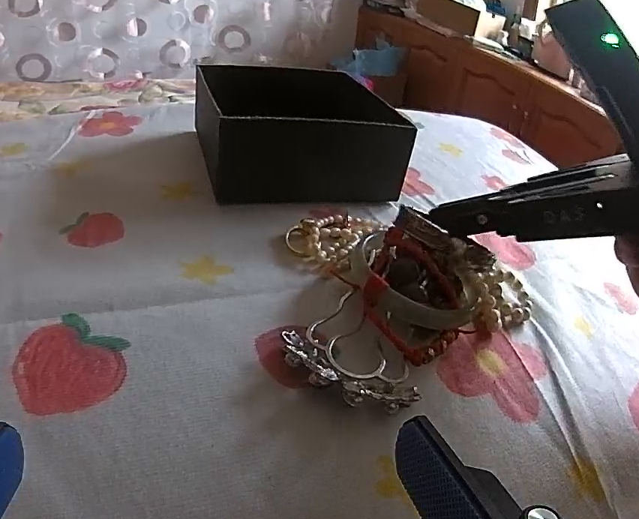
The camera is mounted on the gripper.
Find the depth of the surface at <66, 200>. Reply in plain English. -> The depth of the surface at <66, 200> is 25.5 centimetres.
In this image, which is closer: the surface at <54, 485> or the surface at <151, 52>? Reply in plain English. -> Between the surface at <151, 52> and the surface at <54, 485>, the nearer to the camera turns out to be the surface at <54, 485>.
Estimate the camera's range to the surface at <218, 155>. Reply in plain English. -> The depth of the surface at <218, 155> is 25.7 centimetres.
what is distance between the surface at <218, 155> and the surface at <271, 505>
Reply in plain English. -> The actual distance between the surface at <218, 155> and the surface at <271, 505> is close to 19.0 centimetres.
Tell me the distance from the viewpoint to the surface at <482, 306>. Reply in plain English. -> Seen from the camera, the surface at <482, 306> lies at a depth of 22.5 centimetres.
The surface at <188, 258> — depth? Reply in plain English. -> The distance from the camera to the surface at <188, 258> is 23.1 centimetres.
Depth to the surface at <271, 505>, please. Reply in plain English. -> The distance from the camera to the surface at <271, 505> comes out to 13.8 centimetres.
